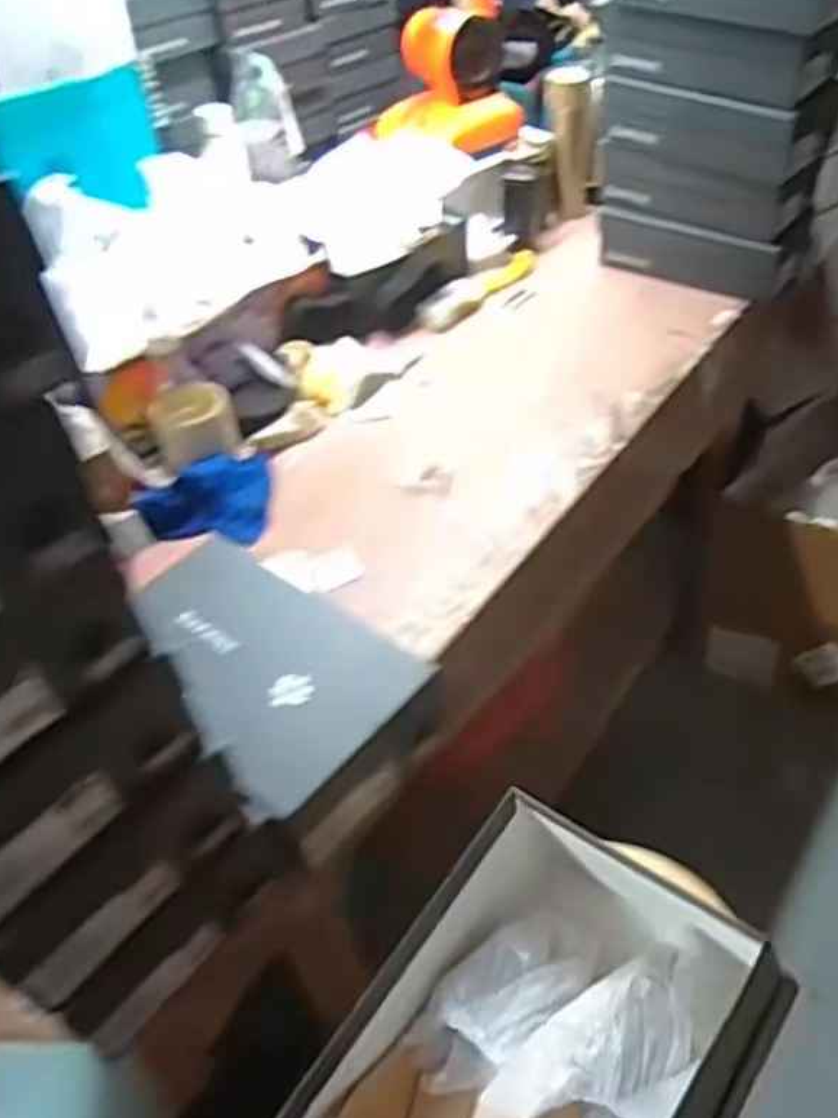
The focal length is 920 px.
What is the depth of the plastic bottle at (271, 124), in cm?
150.6
